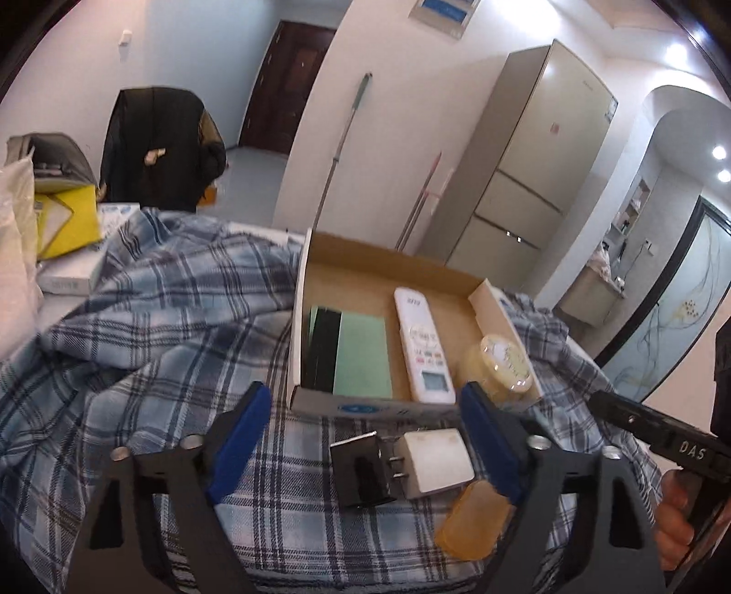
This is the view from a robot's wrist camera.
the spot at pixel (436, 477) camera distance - 15.8 centimeters
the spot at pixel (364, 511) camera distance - 14.4 centimeters
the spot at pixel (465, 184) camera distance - 133.2 centimeters
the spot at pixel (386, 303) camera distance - 30.2 centimeters
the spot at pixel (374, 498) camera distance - 12.9 centimeters
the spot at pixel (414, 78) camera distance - 114.4 centimeters
